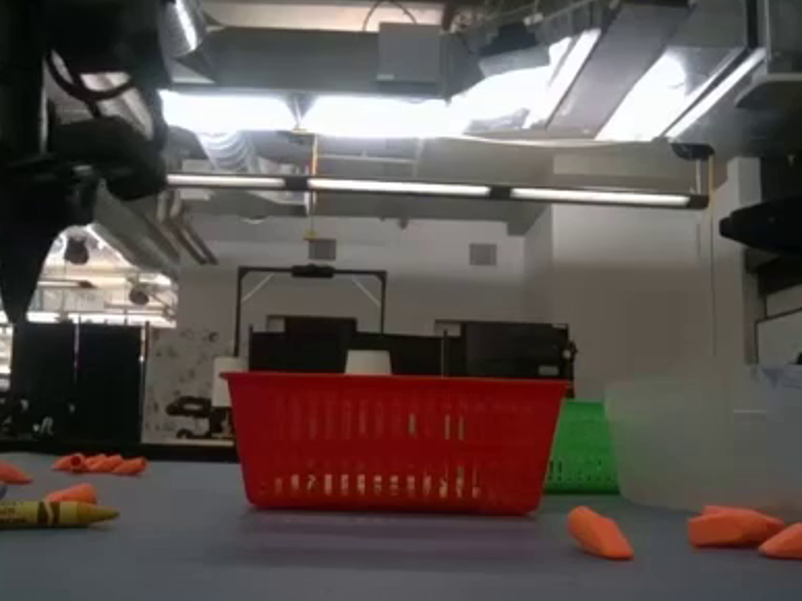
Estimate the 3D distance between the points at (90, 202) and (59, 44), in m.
0.098
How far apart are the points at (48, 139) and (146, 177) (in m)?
0.084
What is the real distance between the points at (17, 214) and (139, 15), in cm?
14.1
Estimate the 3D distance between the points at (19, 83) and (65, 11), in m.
0.050
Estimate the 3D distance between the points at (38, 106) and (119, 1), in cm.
7.9
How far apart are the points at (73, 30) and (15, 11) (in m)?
0.037
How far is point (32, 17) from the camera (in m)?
0.412
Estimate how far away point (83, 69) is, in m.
0.419
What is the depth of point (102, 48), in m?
0.407
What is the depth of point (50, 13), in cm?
39.3
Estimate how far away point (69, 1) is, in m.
0.394
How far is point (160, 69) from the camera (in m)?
0.430
